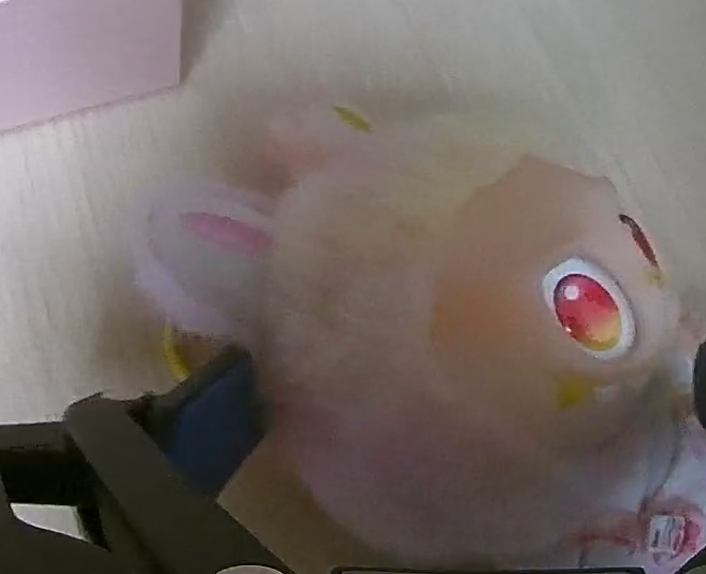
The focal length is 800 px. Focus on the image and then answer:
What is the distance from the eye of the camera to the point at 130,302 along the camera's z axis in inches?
7.28

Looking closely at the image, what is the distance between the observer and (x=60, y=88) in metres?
0.188

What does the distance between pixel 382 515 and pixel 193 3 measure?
0.155 m

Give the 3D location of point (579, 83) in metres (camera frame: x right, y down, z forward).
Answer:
(0.070, -0.062, 0.235)

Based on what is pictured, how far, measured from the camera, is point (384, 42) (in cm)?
22.7

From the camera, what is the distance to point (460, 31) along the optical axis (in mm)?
234

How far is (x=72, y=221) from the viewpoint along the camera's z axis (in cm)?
18.9

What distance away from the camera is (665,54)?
248 millimetres

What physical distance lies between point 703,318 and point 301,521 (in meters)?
0.125

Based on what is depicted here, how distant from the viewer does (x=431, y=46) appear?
230 mm

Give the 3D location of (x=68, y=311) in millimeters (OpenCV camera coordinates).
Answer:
(-67, 7, 181)

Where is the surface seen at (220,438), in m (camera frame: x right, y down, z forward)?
(-0.020, 0.023, 0.121)

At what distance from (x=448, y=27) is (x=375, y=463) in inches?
5.92

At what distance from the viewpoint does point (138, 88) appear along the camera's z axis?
20.1cm

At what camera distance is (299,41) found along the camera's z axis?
221 mm
